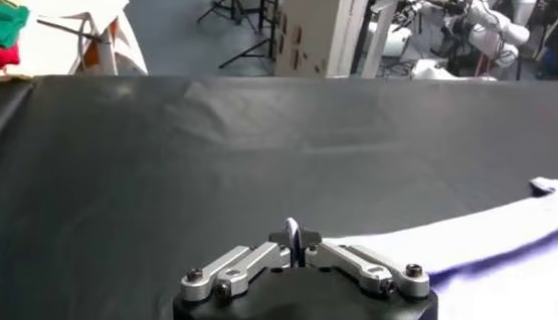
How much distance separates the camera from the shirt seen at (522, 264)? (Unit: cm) 31.3 centimetres
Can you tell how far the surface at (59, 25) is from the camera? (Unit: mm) 639 millimetres
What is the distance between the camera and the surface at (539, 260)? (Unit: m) 0.320 metres
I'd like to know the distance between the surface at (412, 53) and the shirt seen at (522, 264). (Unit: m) 3.176 metres
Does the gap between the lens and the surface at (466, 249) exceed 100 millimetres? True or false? True
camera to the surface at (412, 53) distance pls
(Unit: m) 3.105 metres
